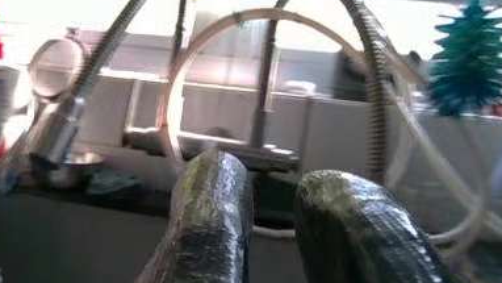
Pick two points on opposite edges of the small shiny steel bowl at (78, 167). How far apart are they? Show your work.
Real size ≈ 5.3 cm
Opposite edges: (59, 187), (93, 153)
Apparent size = sqrt((93 - 59)^2 + (187 - 153)^2) = 48 px
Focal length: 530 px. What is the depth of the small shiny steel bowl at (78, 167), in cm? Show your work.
Distance = focal length * real size / apparent size = 530 * 5.3 / 48 = 58.5 cm
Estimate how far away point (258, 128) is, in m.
0.529
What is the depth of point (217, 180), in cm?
9.2
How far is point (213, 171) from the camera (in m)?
0.096
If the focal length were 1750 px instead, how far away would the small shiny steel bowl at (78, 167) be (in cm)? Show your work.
Distance = focal length * real size / apparent size = 1750 * 5.3 / 48 = 193.2 cm
